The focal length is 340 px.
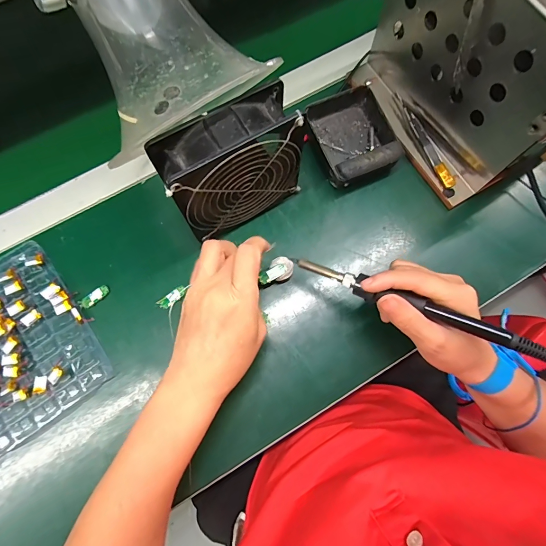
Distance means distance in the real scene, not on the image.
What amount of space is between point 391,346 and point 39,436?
33.8 centimetres

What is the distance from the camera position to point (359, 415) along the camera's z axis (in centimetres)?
42.7

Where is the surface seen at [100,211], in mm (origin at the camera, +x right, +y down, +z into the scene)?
(-189, -68, 371)

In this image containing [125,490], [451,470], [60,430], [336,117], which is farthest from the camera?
[336,117]

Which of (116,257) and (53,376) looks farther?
(116,257)

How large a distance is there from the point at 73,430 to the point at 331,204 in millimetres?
333

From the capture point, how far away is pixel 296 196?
0.37 meters

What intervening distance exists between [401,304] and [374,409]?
239 mm

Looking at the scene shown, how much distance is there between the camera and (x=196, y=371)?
9.69 inches

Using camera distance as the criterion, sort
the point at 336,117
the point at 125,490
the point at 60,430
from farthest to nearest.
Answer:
the point at 336,117, the point at 60,430, the point at 125,490

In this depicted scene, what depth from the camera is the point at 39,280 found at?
0.34 meters

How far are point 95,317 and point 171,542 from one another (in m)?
0.35

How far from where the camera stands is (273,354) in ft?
1.07

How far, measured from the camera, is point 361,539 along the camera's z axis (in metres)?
0.25

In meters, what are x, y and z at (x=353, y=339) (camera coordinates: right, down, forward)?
(0.080, 0.066, 0.333)

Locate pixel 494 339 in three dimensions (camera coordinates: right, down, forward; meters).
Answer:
(0.161, 0.048, 0.246)

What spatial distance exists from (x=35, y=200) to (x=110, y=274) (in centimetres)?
12.1

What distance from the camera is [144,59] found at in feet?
0.82

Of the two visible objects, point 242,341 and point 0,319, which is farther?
point 0,319

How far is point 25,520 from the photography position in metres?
0.29

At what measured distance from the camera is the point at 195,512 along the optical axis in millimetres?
500

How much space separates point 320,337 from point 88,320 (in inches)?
8.98
